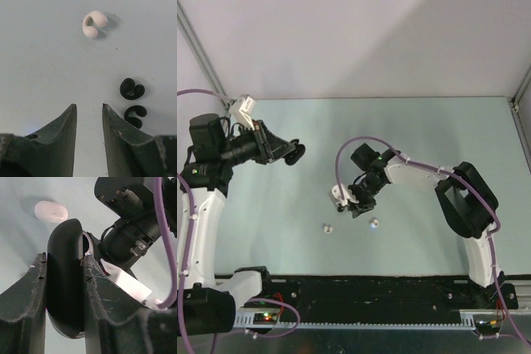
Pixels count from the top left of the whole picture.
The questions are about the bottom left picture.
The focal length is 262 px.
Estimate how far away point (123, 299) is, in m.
0.082
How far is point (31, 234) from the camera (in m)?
0.479
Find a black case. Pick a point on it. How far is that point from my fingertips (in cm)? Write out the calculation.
Where the fingertips would meet: at (68, 260), depth ≈ 14.9 cm
Black case: at (65, 239), depth ≈ 14.2 cm
Ahead = object depth − fingertip depth = 14.2 − 14.9 = -0.7 cm
Right of the fingertips ≈ -0.1 cm
Down from the fingertips ≈ -1.2 cm
Straight-line distance = √(ahead² + right² + down²) = √((-0.7)² + (-0.1)² + (-1.2)²) = 1.4 cm
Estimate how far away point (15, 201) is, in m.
0.483
